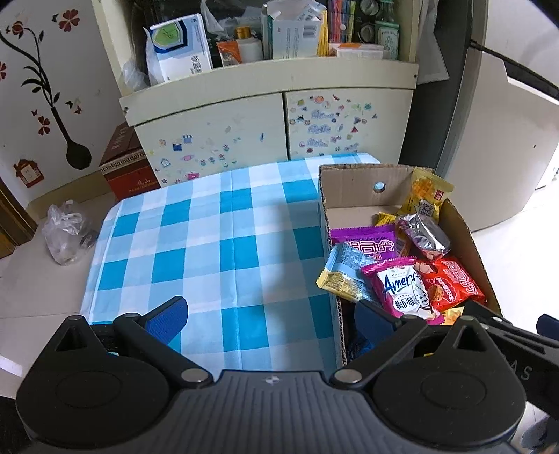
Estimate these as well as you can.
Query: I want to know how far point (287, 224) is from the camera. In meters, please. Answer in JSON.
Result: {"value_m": 0.385}
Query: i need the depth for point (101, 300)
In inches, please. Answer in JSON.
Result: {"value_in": 13.1}
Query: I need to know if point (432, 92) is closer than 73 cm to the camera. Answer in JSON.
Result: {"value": true}
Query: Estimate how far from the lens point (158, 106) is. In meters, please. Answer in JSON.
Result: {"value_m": 0.351}
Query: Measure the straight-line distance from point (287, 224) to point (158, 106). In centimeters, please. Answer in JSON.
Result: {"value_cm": 28.4}
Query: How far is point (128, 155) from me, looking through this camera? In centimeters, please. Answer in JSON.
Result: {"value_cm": 57.5}
